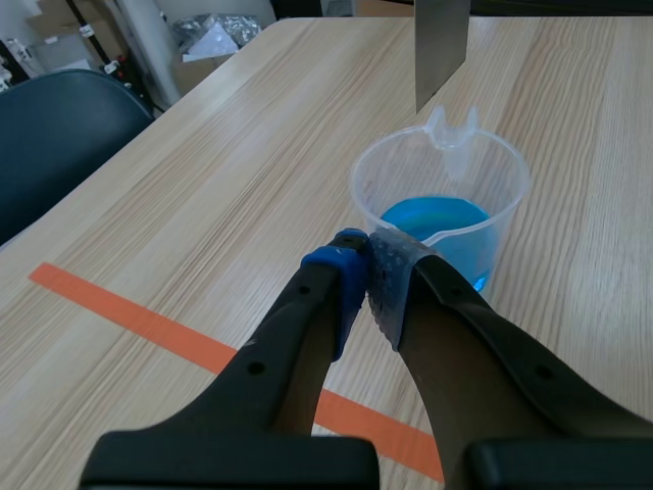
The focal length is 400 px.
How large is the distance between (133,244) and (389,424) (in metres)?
0.272

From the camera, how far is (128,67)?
2.116 meters

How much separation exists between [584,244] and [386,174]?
5.80 inches

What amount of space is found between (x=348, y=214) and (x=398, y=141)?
0.099 m

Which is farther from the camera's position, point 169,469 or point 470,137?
point 470,137

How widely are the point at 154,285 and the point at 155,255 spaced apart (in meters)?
0.034

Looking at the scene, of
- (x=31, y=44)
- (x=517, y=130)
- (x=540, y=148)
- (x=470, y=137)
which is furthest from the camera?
(x=31, y=44)

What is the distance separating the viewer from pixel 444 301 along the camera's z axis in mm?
82

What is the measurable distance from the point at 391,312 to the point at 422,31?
12.0 centimetres

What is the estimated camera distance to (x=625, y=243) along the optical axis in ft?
0.881

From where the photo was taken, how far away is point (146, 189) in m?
0.413

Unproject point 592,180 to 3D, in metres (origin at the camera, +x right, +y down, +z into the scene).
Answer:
(0.205, -0.056, 0.311)

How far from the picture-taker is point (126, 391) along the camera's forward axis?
0.865 feet

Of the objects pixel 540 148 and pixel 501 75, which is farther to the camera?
pixel 501 75

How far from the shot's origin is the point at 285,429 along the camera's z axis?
0.206 feet

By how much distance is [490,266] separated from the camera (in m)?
0.244

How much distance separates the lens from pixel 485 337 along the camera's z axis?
71mm

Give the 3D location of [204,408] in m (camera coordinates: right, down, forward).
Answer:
(-0.018, 0.022, 0.057)

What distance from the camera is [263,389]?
0.201 ft

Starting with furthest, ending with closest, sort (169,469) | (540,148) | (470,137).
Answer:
1. (540,148)
2. (470,137)
3. (169,469)

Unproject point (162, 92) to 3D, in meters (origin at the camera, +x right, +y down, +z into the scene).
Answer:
(-0.931, -0.891, 2.218)

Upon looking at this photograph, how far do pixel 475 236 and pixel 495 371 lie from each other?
14.3cm

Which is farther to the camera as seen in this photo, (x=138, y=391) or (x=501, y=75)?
(x=501, y=75)
